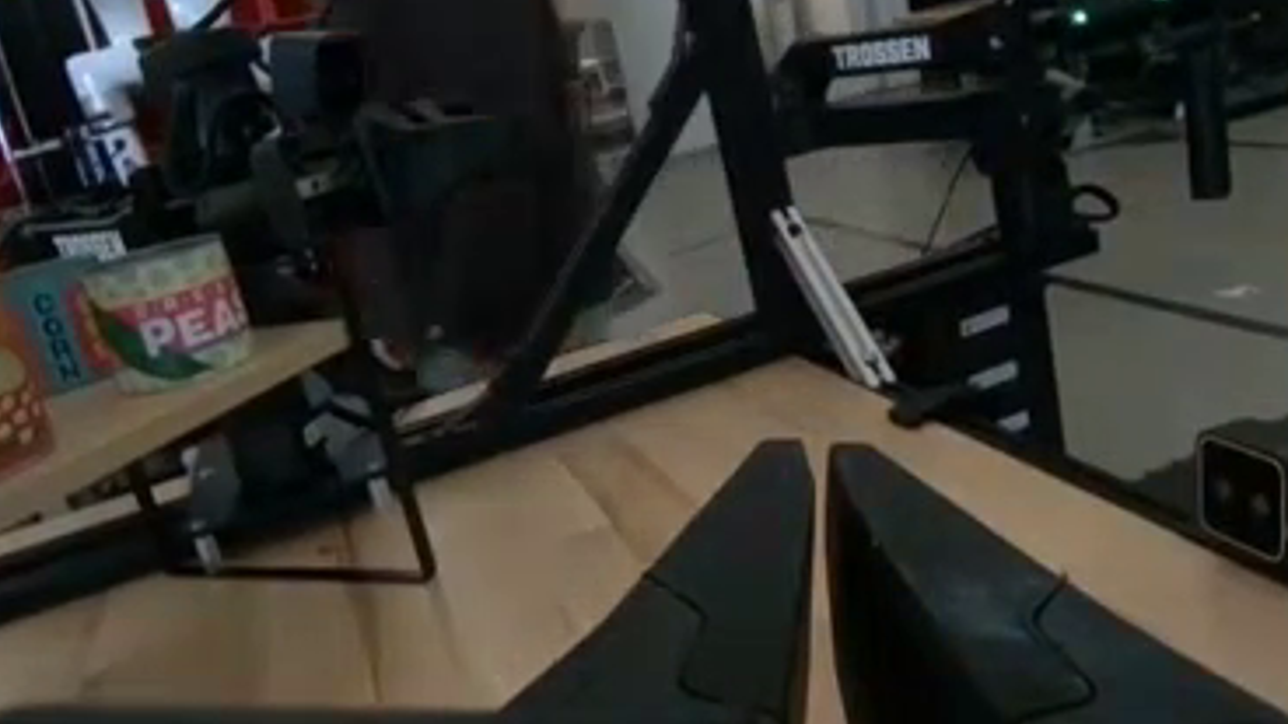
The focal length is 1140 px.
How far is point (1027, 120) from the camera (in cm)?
87.5
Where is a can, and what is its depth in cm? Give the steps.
Position in the image: (159, 295)
Endpoints: (101, 339), (236, 290)
Size in the image = sqrt((236 - 101)^2 + (339 - 290)^2) = 144 px
Actual size: about 6.6 cm
Depth = focal length * actual size / size in the image = 1140 * 6.6 / 144 = 52.2 cm
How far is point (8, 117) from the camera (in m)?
4.17
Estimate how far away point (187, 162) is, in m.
0.63
